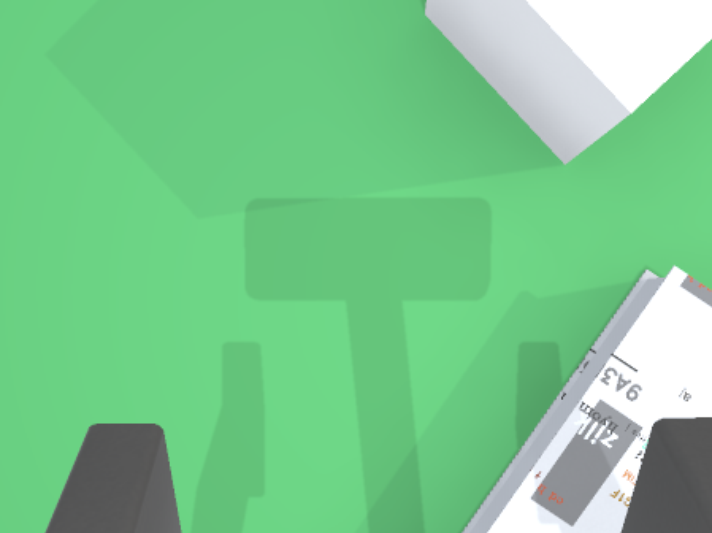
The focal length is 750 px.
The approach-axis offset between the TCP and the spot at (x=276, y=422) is 8 centimeters.
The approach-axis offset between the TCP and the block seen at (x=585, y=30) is 7 centimeters.
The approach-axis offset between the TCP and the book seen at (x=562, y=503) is 5 centimeters.
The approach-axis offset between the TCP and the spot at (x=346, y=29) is 13 centimeters.
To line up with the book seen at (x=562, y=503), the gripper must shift right.
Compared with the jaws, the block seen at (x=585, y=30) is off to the right.
